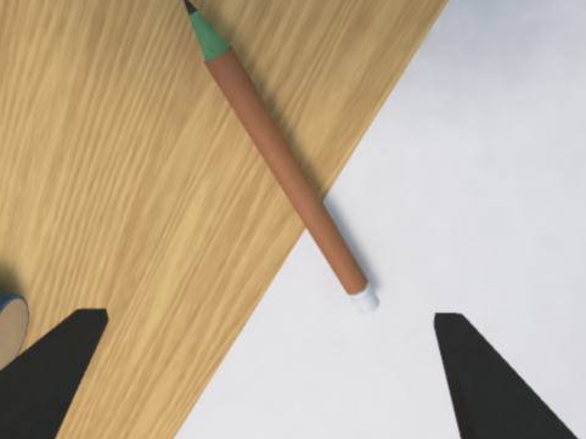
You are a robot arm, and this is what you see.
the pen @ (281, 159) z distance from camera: 7.0 inches
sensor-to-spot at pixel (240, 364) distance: 10.0 inches
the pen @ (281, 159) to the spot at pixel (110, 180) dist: 2.7 inches
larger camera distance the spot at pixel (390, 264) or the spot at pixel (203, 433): the spot at pixel (203, 433)
